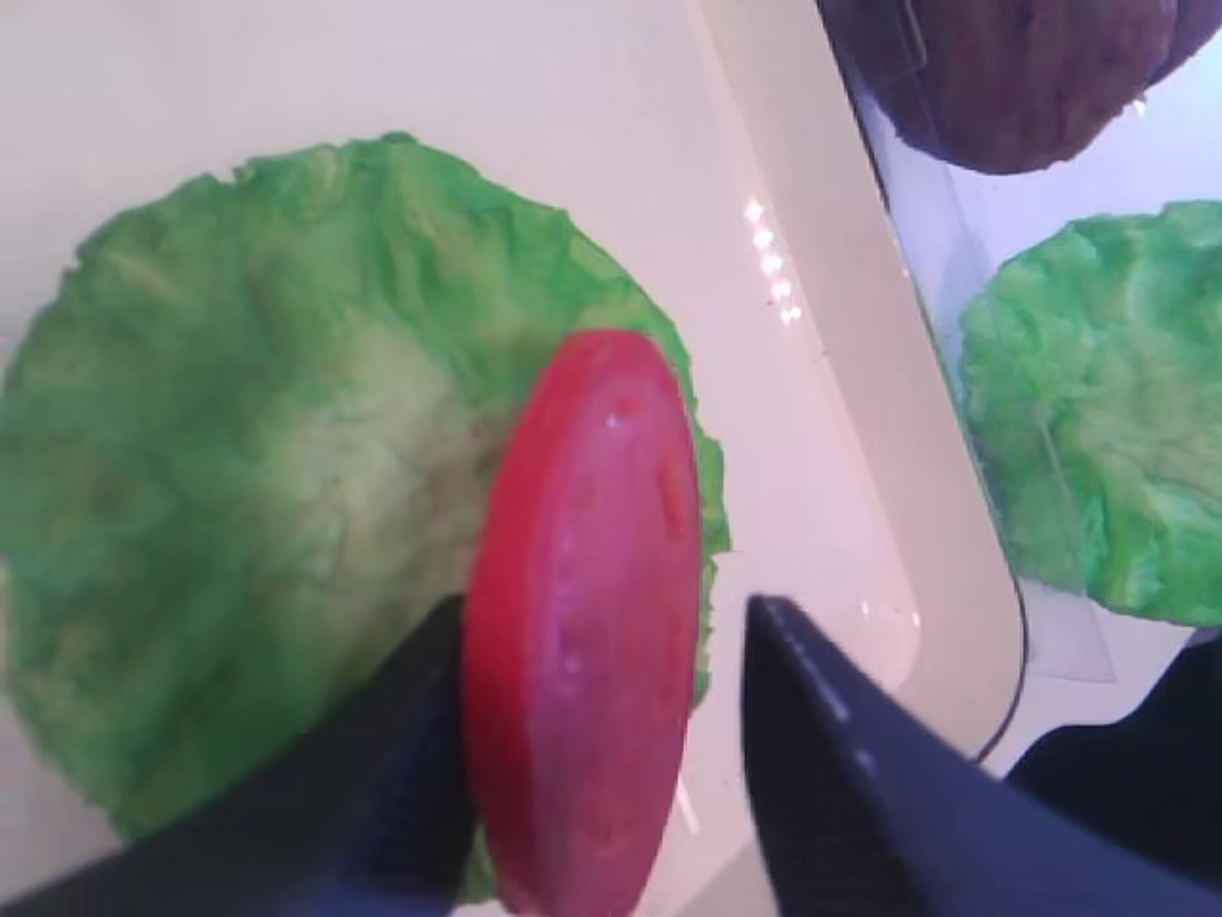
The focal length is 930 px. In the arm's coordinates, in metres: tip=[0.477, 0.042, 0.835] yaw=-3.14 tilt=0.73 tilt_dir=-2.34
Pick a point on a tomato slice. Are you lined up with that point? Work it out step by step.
Tomato slice: at (583, 747)
Going straight down, the gripper lands at: (621, 631)
Offset right in the picture ≈ -0.011 m
Offset up in the picture ≈ -0.011 m
Picture right, in the arm's axes = (cos(yaw), sin(yaw)) = (cos(-3.14), sin(-3.14)) = (-1.000, -0.002)
Picture up, in the arm's axes = (-sin(yaw), cos(yaw)) = (0.002, -1.000)
Move = offset right × picture right + offset up × picture up = -0.011 × (-1.000, -0.002) + (-0.011) × (0.002, -1.000) = (0.011, 0.011) m
Target = tip + move = (0.477, 0.042) + (0.011, 0.011) = (0.488, 0.053) m
Distance to move = √(0.011² + 0.011²) = 0.016 m
Lined up (within 0.02 m)? 0.016 < 0.02, so yes
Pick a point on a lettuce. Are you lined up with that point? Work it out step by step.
Lettuce: at (247, 518)
Going straight down, the gripper lands at: (621, 631)
Offset right in the picture ≈ -0.039 m
Offset up in the picture ≈ 0.015 m
Picture right, in the arm's axes = (cos(yaw), sin(yaw)) = (cos(-3.14), sin(-3.14)) = (-1.000, -0.002)
Picture up, in the arm's axes = (-sin(yaw), cos(yaw)) = (0.002, -1.000)
Move = offset right × picture right + offset up × picture up = -0.039 × (-1.000, -0.002) + 0.015 × (0.002, -1.000) = (0.039, -0.015) m
Target = tip + move = (0.477, 0.042) + (0.039, -0.015) = (0.516, 0.027) m
Distance to move = √(0.039² + (-0.015)²) = 0.042 m
Lined up (within 0.02 m)? 0.042 ≥ 0.02, so no
